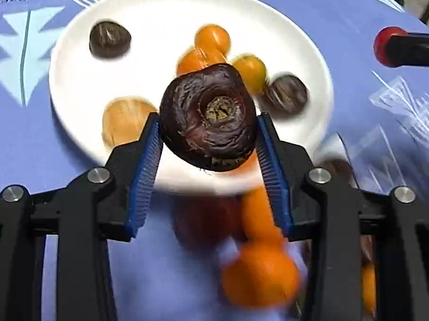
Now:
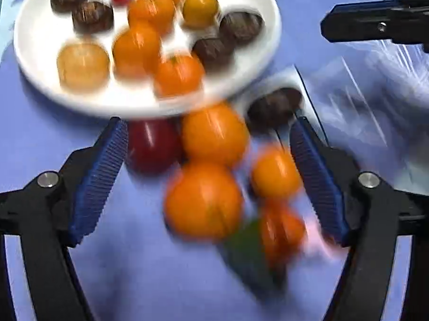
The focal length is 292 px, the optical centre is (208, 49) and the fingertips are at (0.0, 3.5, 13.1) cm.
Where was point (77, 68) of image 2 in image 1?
[128, 129]
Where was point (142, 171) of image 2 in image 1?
[195, 245]
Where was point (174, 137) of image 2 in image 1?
[232, 216]
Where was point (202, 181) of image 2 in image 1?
[264, 261]
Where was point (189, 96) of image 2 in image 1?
[246, 175]
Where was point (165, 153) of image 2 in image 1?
[221, 231]
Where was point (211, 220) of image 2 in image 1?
[272, 296]
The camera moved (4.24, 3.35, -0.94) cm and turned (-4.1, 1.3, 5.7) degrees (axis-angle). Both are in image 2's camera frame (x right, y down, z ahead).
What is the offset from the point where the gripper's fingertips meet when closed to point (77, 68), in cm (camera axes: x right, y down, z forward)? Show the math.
Match in image 1: (128, 129)
Lens distortion: too large to triangulate
Depth by eye ≈ 20.0 cm
Right of the camera ≈ -9.7 cm
Down from the camera ≈ 1.4 cm
From the fingertips = (right, down, depth) - fingertips = (-9.7, 1.4, 20.0) - (0.0, 3.5, 13.1) = (-9.7, -2.1, 6.9) cm
Is that point where the fingertips would close? no
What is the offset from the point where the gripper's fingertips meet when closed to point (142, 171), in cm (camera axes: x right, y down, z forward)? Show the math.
Match in image 1: (195, 245)
Lens distortion: too large to triangulate
Depth by eye ≈ 16.7 cm
Right of the camera ≈ -4.1 cm
Down from the camera ≈ 7.6 cm
From the fingertips = (right, down, depth) - fingertips = (-4.1, 7.6, 16.7) - (0.0, 3.5, 13.1) = (-4.1, 4.1, 3.6) cm
Is that point where the fingertips would close? no
